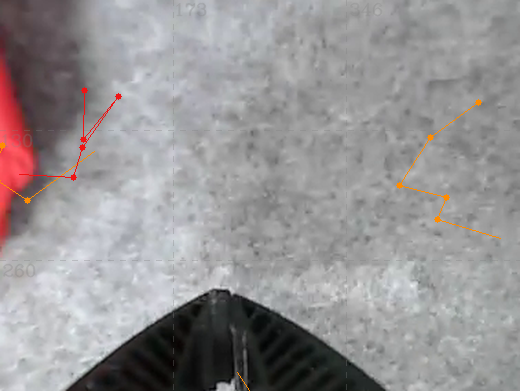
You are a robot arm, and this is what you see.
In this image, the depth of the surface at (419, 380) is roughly 145 mm.
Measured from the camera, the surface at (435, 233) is 132 mm away.
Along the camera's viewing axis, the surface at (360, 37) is 119 mm out.
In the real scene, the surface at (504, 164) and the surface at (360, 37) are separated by 39 mm, point to point.
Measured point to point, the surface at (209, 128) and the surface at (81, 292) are 47 mm apart.
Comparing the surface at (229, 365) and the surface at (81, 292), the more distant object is the surface at (81, 292).
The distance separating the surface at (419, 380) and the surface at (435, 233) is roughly 37 mm.
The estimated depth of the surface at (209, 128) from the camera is 125 mm.
